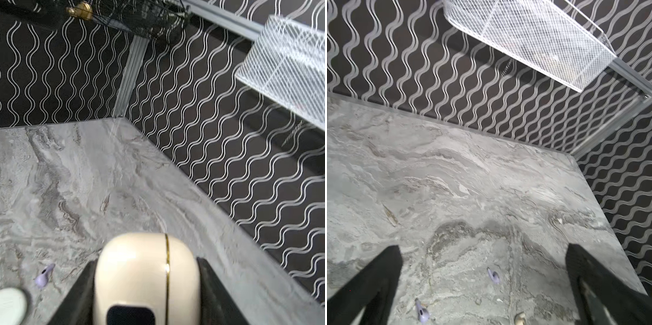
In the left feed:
Question: Is the surface at [103, 199] in excess of 23 cm from the lens? Write 1 for yes and 0 for no.
Answer: 1

Question: Please tell me the depth of the surface at [207, 9] as seen from the camera. Measure in centimetres. Number only.
Answer: 52.0

Question: How far back from the lens is the surface at [34, 236] (centimetres)? Number only.
Answer: 31.8

